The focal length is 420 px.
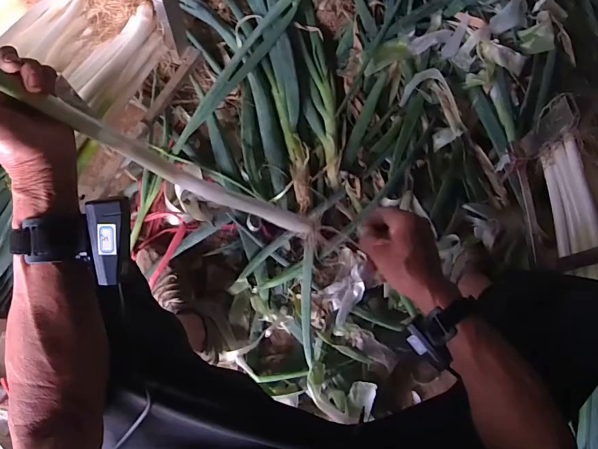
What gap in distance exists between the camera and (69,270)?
29.5 centimetres

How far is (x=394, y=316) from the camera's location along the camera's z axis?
2.730ft

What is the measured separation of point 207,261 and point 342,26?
1.996ft

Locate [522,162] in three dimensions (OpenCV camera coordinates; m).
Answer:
(0.434, -0.098, 0.723)

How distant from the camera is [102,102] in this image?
599 mm

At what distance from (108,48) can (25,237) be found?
1.536 ft

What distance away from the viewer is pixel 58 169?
29.3cm

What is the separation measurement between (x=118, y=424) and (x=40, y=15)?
0.698m

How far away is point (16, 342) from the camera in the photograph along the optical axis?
0.272 metres

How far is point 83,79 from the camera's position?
57.2 centimetres

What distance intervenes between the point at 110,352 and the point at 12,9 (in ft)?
3.922

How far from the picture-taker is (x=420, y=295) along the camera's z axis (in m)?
0.428

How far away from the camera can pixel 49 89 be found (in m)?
0.299

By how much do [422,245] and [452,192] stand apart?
452 mm

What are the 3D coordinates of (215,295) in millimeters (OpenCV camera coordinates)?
(-163, 144, 834)

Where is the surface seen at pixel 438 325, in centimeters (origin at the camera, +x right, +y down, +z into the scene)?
(14.7, 10.4, 41.2)

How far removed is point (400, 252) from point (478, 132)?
545 mm

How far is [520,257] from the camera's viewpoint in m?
0.723
